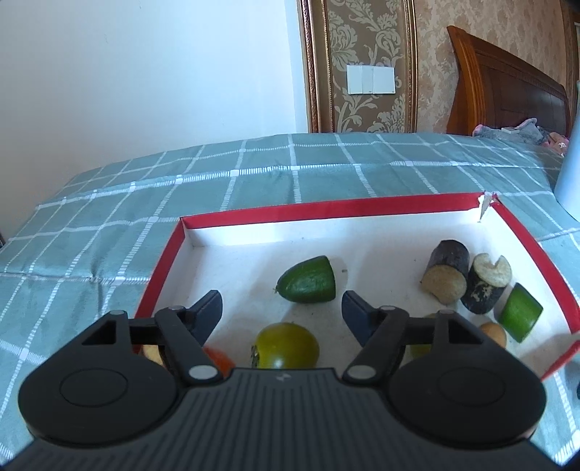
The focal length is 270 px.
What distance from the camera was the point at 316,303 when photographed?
0.186 metres

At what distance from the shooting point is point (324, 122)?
713 millimetres

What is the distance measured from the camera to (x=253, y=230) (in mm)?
242

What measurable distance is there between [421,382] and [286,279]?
0.132 m

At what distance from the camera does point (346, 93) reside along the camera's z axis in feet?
2.256

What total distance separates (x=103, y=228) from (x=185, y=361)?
323 millimetres

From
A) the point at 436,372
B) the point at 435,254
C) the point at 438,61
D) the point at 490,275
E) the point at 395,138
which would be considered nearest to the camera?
the point at 436,372

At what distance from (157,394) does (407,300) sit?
178mm

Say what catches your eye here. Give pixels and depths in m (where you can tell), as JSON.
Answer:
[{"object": "red-rimmed white tray", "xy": [326, 212], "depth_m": 0.236}, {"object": "wooden headboard", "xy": [508, 94]}, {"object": "round green fruit", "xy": [286, 346], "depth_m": 0.129}]

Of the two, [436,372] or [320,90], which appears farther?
[320,90]

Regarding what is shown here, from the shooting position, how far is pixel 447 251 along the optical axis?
0.169m

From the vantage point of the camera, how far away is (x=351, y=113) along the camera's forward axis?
2.386 ft

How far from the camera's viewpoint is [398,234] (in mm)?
235

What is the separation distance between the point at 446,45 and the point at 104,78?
1.180 meters

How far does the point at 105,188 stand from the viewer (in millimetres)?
402

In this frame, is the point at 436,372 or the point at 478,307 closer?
the point at 436,372

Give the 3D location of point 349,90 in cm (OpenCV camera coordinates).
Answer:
(19.2, -39.8, 68.5)

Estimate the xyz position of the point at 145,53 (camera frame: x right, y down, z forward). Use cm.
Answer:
(-37.7, -48.5, 55.7)
